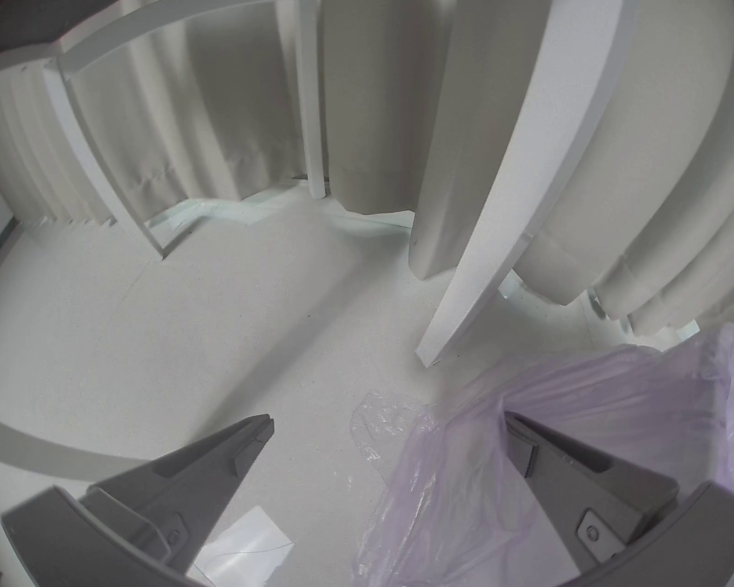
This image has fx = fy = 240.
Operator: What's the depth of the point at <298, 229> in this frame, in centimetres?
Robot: It's 40.2 centimetres away.
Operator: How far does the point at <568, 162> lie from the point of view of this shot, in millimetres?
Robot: I'd estimate 73 millimetres.
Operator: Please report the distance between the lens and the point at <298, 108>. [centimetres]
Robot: 33.6 centimetres, roughly.
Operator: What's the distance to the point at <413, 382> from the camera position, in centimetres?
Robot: Around 26.0 centimetres.
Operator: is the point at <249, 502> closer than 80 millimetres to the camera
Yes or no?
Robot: no
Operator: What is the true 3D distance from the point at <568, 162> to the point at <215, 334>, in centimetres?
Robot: 37.7 centimetres
